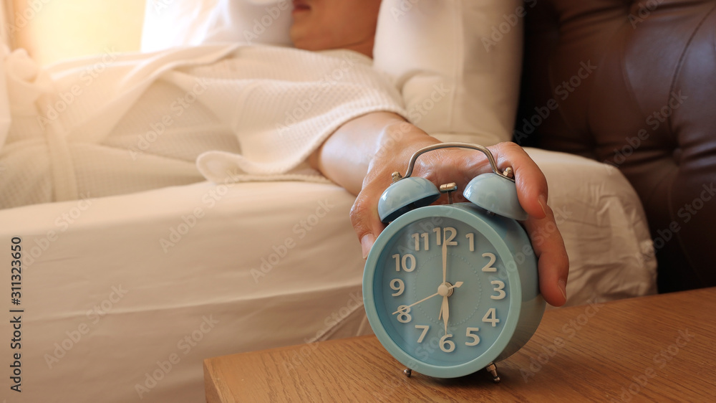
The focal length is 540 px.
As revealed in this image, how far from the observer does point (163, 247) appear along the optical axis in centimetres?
73

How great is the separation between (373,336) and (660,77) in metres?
0.67

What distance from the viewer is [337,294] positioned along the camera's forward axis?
0.78 m

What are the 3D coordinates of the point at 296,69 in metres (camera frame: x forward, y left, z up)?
(1.06, 0.12, 0.26)

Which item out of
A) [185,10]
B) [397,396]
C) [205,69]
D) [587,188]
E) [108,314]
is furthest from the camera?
[185,10]

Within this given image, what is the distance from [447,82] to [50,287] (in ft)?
2.38

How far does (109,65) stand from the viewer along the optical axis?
1.02 meters

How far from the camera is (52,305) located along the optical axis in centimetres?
69

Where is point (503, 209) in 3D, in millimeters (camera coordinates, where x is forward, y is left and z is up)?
(452, -123, -7)

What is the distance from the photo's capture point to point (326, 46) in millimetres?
1210

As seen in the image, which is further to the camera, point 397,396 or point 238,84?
point 238,84

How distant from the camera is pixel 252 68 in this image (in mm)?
1063

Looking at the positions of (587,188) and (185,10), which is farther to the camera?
(185,10)

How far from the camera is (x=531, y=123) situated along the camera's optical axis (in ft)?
3.89

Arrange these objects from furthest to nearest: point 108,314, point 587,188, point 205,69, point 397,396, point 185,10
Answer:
point 185,10, point 205,69, point 587,188, point 108,314, point 397,396

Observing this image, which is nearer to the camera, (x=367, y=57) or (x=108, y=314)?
(x=108, y=314)

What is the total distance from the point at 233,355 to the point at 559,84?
2.81 ft

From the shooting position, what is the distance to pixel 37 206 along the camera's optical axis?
822 mm

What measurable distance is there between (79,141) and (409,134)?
60cm

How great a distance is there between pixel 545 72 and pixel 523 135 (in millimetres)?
148

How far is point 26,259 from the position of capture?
2.28 feet

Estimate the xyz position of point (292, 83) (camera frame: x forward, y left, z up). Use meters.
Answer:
(0.98, 0.12, 0.21)

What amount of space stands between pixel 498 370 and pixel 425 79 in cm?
64
